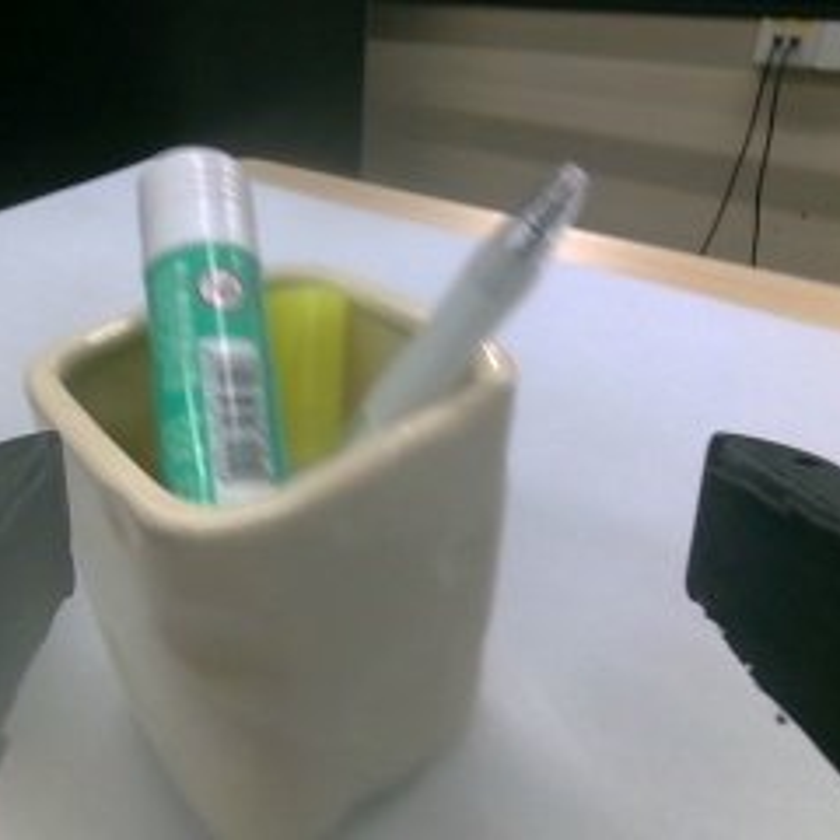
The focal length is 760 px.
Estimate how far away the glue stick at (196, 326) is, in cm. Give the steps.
True size ≈ 2.2 cm
Edges: (153, 331), (264, 319)
Size in pixels = √((264 - 153)² + (331 - 319)²) = 112 px
Depth = focal length × true size / size in pixels = 760 × 2.2 / 112 = 14.9 cm
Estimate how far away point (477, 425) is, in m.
0.138
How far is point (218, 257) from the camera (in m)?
0.154
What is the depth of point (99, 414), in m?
0.172
